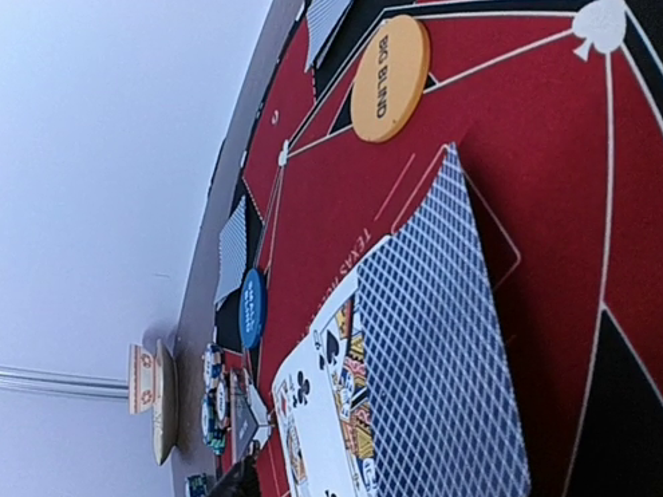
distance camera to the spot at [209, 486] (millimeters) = 381
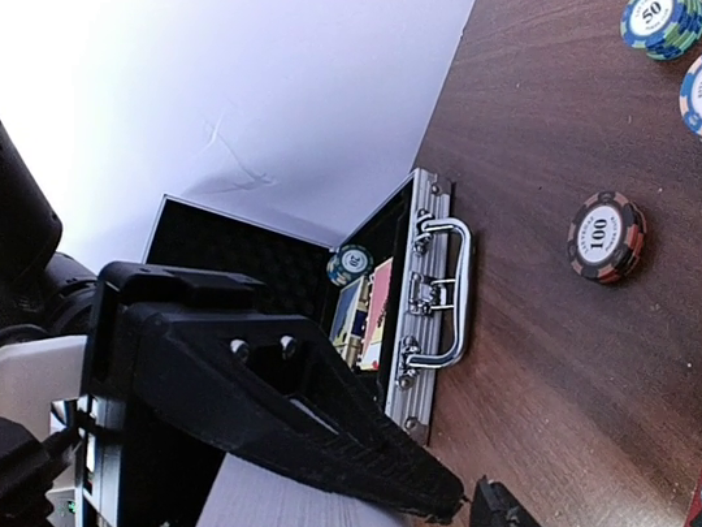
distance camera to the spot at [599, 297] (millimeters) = 173
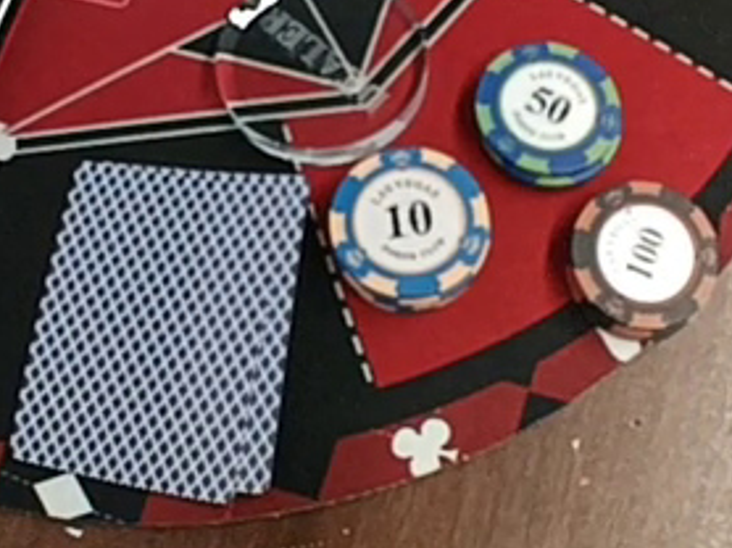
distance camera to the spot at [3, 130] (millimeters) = 248
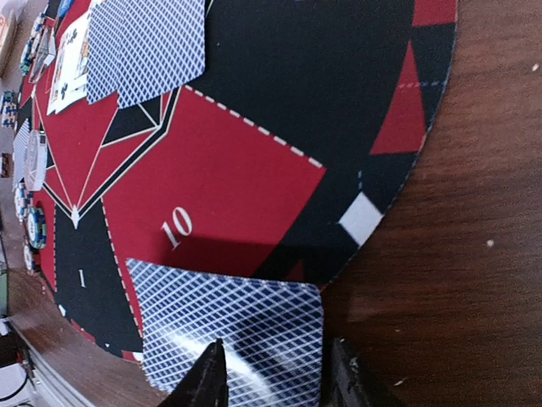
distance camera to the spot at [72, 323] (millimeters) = 193
